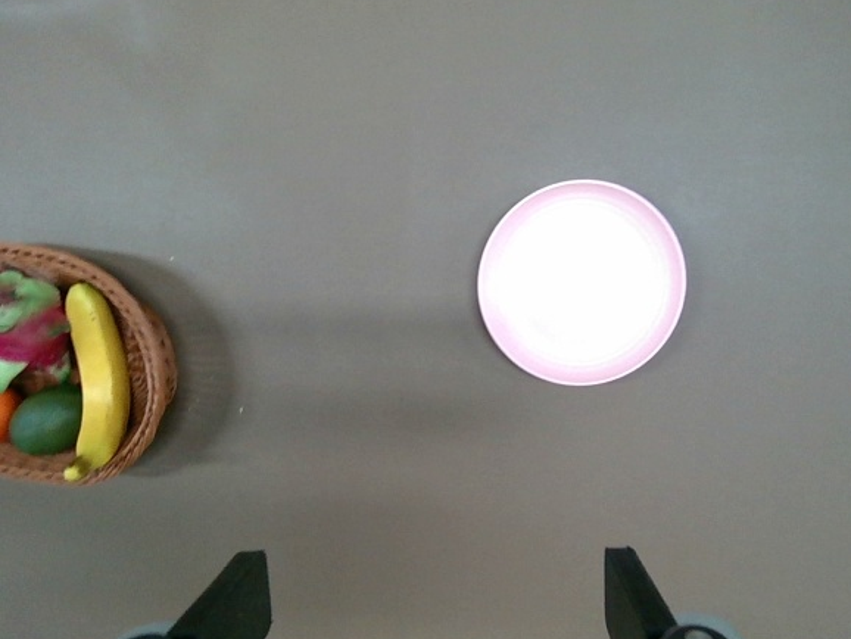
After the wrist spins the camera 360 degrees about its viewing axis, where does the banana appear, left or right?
Left.
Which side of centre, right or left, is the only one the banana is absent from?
Right.
